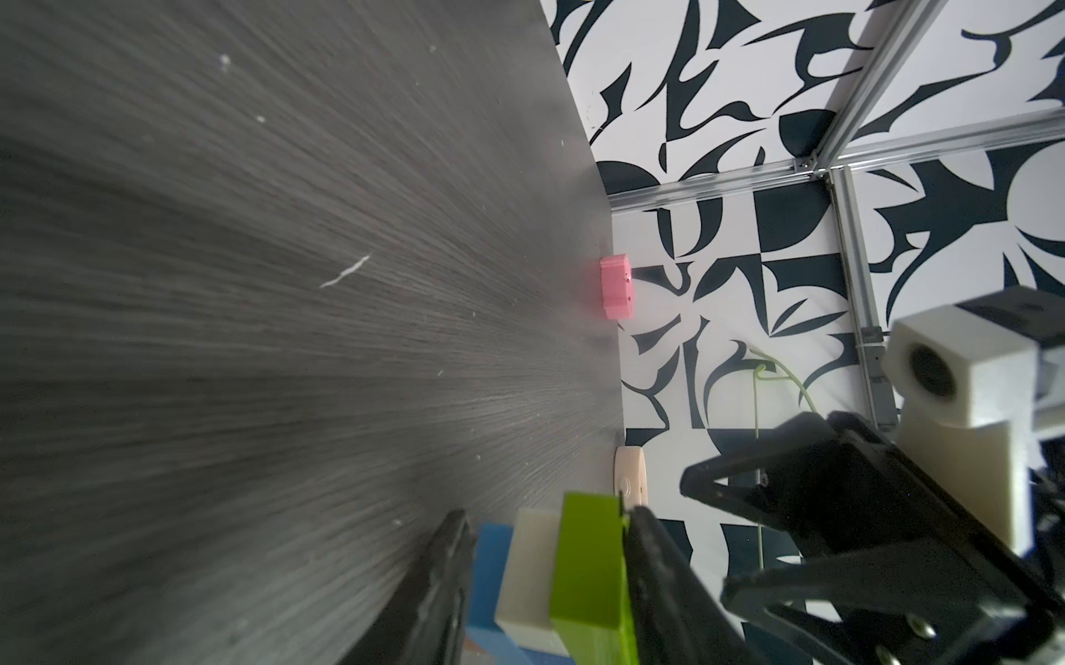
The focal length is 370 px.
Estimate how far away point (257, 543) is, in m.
0.09
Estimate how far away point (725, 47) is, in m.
0.50
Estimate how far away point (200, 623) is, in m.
0.08
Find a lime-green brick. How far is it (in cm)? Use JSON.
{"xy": [589, 589], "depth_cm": 9.0}
